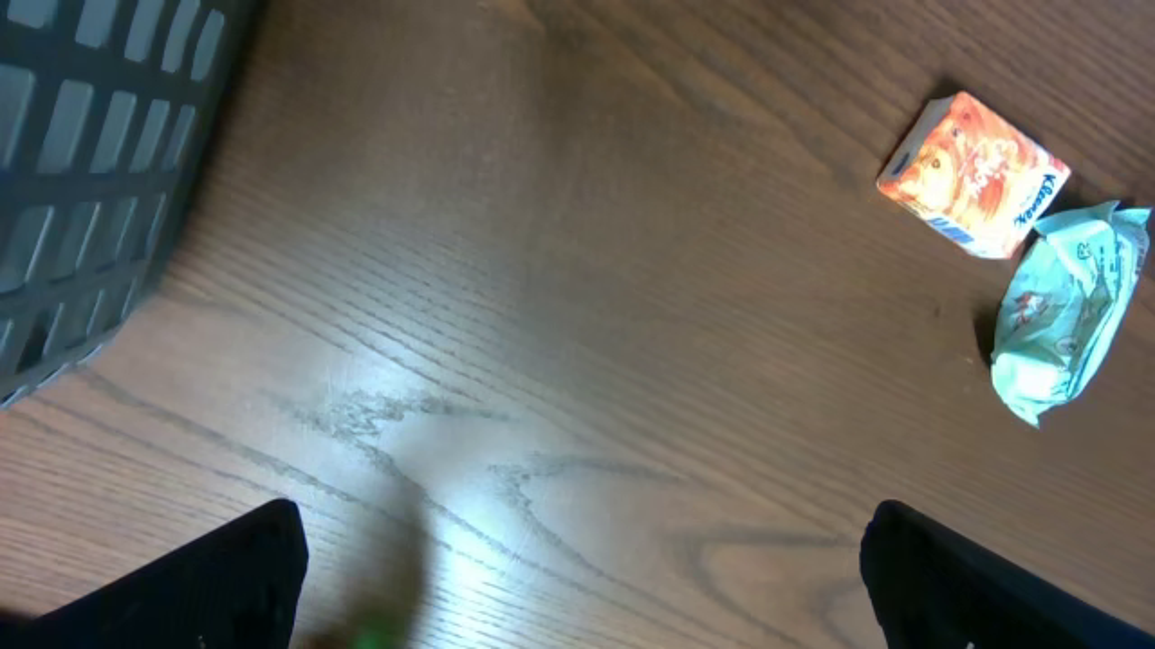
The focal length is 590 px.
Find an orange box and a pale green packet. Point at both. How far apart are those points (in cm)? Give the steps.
Orange box: at (971, 177), depth ≈ 28.0 cm
Pale green packet: at (1076, 278), depth ≈ 30.4 cm
Difference across the image ≈ 8.5 cm
Depth difference = 30.4 − 28.0 = 2.4 cm
Distance = √(difference across the image² + depth difference²) = √(8.5² + 2.4²) = 8.8 cm
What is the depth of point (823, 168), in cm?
30.0
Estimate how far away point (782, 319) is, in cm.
31.6
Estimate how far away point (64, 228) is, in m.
0.17
